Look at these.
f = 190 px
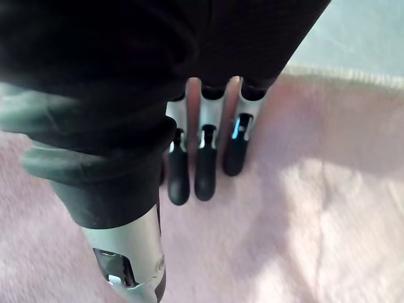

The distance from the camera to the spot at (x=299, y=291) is 12.1 cm.
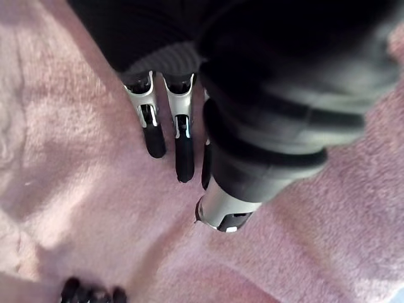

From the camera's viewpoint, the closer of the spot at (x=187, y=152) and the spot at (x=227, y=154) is the spot at (x=227, y=154).
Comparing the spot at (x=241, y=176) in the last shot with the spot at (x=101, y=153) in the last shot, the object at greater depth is the spot at (x=101, y=153) in the last shot.
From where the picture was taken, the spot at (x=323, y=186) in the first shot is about 12.2 cm away.
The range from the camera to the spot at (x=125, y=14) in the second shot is 6.1 cm.
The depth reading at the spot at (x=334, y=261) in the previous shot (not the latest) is 12.0 cm.
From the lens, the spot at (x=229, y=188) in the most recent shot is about 7.4 cm away.
